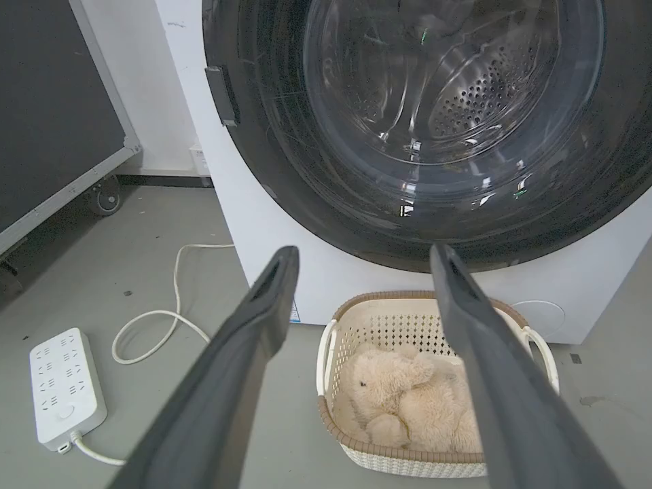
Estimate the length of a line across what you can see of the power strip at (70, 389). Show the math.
True size ≈ 11.5 cm
Edge pixels: (33, 399), (98, 382)
Size in the image = √((98 - 33)² + (399 - 382)²) = 67 px
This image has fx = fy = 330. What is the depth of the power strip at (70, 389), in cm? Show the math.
Depth = focal length · true size / size in the image = 330 · 11.5 / 67 = 56.6 cm
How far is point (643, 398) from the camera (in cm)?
55.2
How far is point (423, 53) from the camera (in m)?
0.373
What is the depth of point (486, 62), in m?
0.371
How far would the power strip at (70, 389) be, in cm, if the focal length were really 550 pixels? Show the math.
Depth = focal length · true size / size in the image = 550 · 11.5 / 67 = 94.4 cm
